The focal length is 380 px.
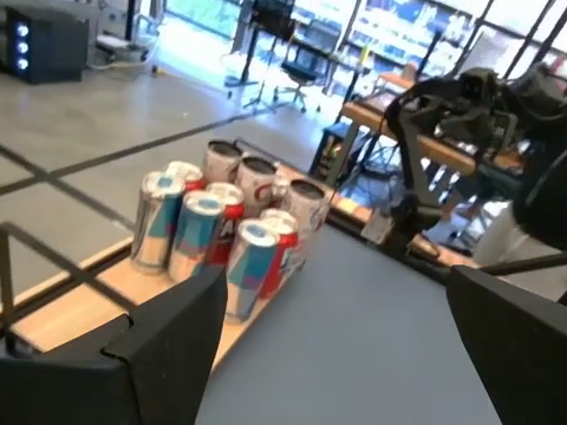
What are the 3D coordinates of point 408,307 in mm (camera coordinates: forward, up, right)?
(725, -184, 241)

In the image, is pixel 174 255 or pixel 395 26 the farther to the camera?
pixel 395 26

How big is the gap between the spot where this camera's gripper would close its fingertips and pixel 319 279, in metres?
0.621

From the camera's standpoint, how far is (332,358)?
1.845ft

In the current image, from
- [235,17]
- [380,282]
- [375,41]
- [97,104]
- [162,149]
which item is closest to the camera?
[380,282]

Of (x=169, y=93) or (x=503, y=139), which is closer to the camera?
(x=503, y=139)

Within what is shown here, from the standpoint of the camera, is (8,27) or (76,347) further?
(8,27)

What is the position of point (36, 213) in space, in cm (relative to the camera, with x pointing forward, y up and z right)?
(196.4, -0.4, -123.9)

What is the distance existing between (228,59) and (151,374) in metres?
5.108

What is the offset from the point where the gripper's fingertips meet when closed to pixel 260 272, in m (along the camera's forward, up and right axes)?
(0.367, -0.054, -0.044)

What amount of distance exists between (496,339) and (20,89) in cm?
391.4

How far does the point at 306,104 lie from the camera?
15.696ft

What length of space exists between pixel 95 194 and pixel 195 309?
2.432 metres

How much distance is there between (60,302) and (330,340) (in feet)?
1.221

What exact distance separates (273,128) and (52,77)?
208.2 cm

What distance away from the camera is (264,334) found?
22.13 inches

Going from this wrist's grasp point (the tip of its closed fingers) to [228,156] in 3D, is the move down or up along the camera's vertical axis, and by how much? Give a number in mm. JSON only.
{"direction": "up", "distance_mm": 101}

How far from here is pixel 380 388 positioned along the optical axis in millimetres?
538

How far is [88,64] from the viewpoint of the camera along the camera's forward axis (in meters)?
3.975

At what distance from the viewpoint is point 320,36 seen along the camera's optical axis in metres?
4.047

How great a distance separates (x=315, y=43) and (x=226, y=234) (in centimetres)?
405.8

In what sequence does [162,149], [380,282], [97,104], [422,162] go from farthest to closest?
1. [97,104]
2. [162,149]
3. [422,162]
4. [380,282]

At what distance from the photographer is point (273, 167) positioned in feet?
1.869

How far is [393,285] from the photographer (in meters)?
0.778

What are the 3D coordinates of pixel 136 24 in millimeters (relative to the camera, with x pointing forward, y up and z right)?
(4383, 2123, -1653)

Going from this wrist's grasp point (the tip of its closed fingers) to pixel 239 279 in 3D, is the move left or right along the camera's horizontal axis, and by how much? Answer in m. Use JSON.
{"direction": "left", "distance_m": 0.070}

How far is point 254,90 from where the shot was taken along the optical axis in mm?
4922
